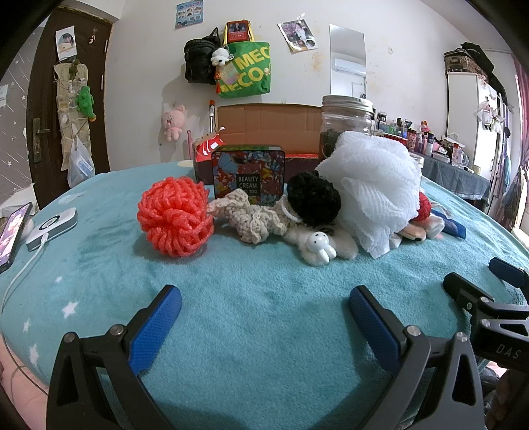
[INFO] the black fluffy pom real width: 4 cm.
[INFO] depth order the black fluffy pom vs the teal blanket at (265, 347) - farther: The black fluffy pom.
